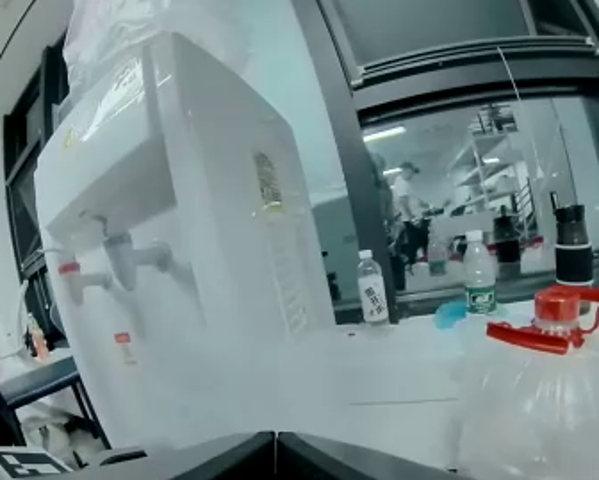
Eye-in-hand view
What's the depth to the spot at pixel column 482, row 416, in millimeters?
295 millimeters, roughly.
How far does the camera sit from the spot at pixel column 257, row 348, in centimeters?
Roughly 20.9 centimeters.
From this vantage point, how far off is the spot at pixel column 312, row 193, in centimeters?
The depth is 94.0 centimeters.
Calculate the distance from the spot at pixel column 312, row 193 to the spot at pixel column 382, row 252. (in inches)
Just about 13.1 inches.
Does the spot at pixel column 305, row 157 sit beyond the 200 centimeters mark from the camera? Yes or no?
No.
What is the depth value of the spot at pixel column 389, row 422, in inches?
Estimated at 17.8 inches.
